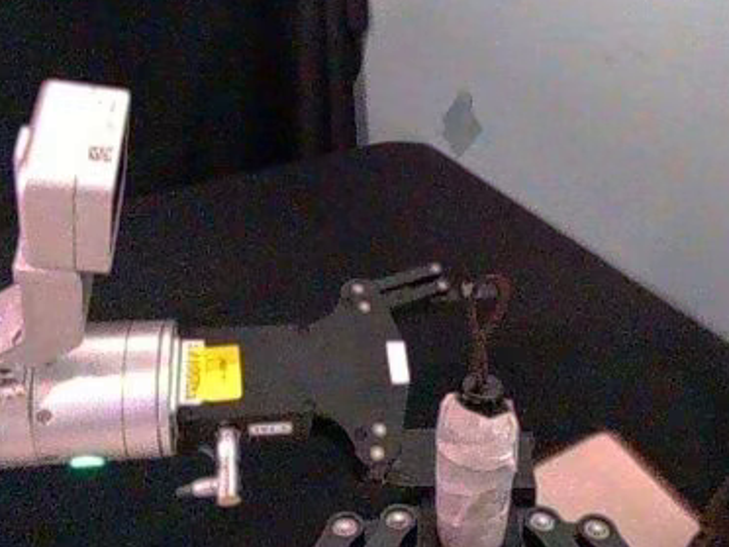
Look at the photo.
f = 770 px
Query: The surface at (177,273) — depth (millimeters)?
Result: Approximately 657 millimeters.
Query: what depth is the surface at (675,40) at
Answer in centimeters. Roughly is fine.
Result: Approximately 52 centimeters.
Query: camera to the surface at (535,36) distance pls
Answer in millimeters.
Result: Approximately 645 millimeters.
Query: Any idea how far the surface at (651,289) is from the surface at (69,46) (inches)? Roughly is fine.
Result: Approximately 24 inches.
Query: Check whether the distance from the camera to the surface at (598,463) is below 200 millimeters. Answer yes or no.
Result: No.
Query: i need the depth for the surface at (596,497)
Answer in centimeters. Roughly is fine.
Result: Approximately 44 centimeters.
